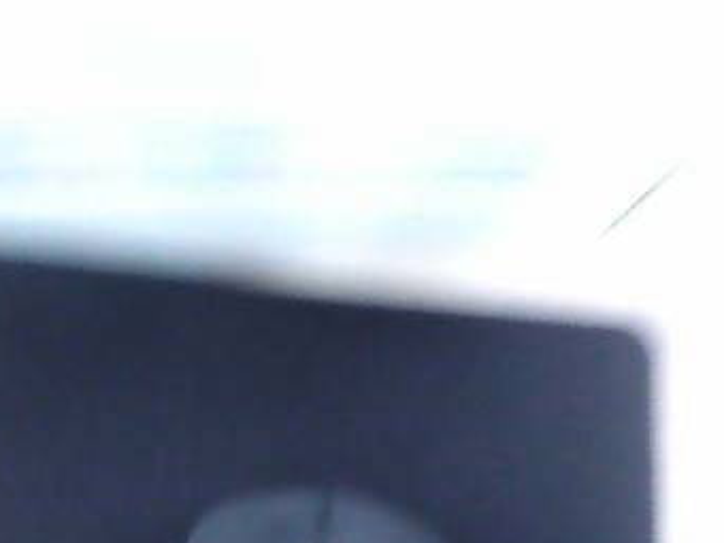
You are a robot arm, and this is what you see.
Depth estimate for pixel 275,77, please. Round it.
Answer:
About 15 centimetres.
What depth does the camera see pixel 335,388 at? Round it.
Answer:
I'd say 23 centimetres.
How far is pixel 720,501 from me, looking through this camera? Round it.
Answer:
25 centimetres from the camera.
How far does pixel 624,541 lie from the point of view of this shot? Round it.
Answer:
Somewhere near 24 centimetres.
What depth would a depth sensor at the camera report for pixel 145,509? Round it.
Answer:
Depth: 22 centimetres.
Where along the depth axis is pixel 463,514, counting from the camera? Round it.
Answer:
I'd say 23 centimetres.
Compute the depth of pixel 573,348 in camera coordinates. Round it.
Answer:
Estimated at 25 centimetres.
Length of the straight line joining pixel 275,77 and pixel 573,348? Round it.
Answer:
13 centimetres
